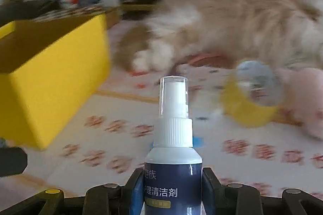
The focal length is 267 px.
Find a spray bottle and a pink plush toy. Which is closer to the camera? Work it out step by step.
Spray bottle: pixel (174, 166), depth ~ 12.0 cm
Pink plush toy: pixel (320, 102), depth ~ 28.5 cm
Depths: 12.0 < 28.5
Closer to the camera: spray bottle
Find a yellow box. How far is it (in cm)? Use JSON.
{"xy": [38, 73], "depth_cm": 29.4}
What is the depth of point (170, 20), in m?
0.501
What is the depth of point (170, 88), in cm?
13.7
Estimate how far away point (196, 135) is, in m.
0.334
